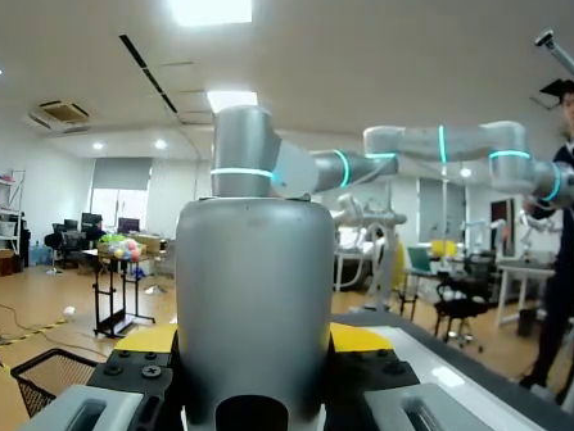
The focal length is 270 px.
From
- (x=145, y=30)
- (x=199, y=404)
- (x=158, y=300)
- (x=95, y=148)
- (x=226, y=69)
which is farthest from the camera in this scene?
(x=95, y=148)

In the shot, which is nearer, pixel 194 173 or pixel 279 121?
pixel 279 121

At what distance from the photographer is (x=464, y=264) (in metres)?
2.576

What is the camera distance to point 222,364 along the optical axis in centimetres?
6.8

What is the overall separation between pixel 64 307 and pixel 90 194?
3418 millimetres

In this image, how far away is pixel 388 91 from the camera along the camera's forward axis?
9.084ft

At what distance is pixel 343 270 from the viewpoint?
15.404 feet

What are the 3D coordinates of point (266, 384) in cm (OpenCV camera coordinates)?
(-0.5, 4.9, 6.8)

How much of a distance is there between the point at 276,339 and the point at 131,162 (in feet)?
18.834

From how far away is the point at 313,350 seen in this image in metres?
0.076

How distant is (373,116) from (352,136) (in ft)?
2.517

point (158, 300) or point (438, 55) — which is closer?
point (438, 55)

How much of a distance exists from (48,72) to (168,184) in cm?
321.0

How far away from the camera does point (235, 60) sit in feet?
7.682

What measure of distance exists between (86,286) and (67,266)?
1.556 m

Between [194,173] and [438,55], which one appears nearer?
[438,55]

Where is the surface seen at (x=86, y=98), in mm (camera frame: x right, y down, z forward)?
(-2589, -1559, 2606)

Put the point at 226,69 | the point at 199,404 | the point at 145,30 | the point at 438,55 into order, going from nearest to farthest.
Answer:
the point at 199,404
the point at 145,30
the point at 438,55
the point at 226,69

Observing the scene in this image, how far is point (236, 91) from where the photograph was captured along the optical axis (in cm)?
296.6

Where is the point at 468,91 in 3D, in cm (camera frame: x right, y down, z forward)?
(215.7, -140.3, 241.2)

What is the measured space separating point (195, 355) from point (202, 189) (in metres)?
5.122

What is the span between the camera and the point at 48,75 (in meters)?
1.855

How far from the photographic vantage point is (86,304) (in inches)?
94.79
